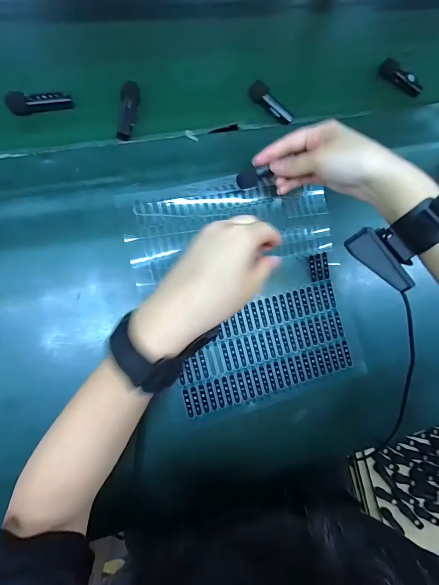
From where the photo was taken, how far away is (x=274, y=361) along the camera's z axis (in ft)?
1.157

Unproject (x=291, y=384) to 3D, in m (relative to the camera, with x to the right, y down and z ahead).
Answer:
(0.084, 0.107, 0.354)

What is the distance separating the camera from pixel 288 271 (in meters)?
0.361

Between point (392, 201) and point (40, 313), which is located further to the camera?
point (40, 313)

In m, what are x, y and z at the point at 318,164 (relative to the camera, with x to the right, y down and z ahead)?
(0.092, -0.118, 0.281)

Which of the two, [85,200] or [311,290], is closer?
[85,200]

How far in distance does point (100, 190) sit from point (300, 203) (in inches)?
8.81

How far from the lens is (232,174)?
1.141 feet

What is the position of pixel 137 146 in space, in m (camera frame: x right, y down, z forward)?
(-0.092, -0.164, 0.341)

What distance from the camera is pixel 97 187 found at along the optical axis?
32.5cm

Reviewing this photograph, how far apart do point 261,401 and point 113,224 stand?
0.252 m

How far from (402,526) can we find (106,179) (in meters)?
0.889

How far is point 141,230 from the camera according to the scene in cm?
31.9

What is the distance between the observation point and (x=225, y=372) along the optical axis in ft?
1.123

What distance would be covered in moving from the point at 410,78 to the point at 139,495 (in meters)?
0.602

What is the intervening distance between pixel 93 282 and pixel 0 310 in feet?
0.349

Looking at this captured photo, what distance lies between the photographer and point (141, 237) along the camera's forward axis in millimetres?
316

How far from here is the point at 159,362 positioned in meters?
0.195

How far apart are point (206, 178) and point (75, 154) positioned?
144 millimetres

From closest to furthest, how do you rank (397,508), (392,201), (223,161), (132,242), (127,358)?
1. (127,358)
2. (392,201)
3. (132,242)
4. (223,161)
5. (397,508)

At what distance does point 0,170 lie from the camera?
32.4 centimetres

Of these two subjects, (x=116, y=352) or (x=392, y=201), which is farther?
(x=392, y=201)

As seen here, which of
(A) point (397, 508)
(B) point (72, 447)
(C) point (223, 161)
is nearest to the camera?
(B) point (72, 447)
